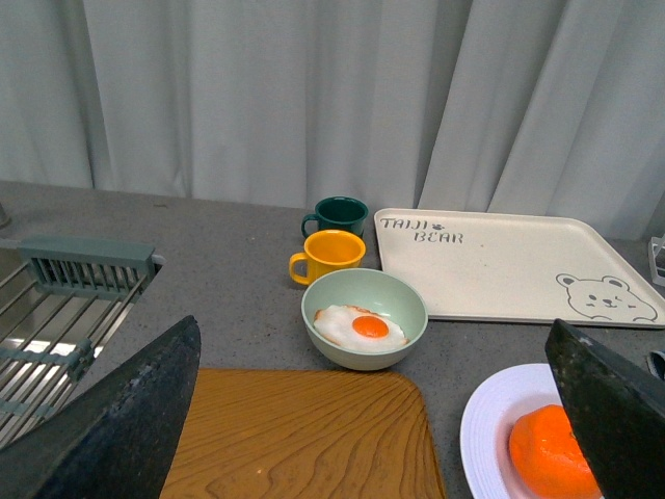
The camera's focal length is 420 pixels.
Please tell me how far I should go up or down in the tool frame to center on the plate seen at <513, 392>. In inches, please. 9.6 inches down
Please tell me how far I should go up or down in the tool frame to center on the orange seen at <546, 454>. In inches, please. 9.0 inches down
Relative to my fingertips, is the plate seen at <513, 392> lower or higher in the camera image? lower
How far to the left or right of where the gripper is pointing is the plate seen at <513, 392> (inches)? 6.5 inches to the right
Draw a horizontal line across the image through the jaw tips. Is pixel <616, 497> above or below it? below
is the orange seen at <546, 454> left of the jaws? no
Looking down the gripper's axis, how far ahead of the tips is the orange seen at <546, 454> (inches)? 4.8 inches
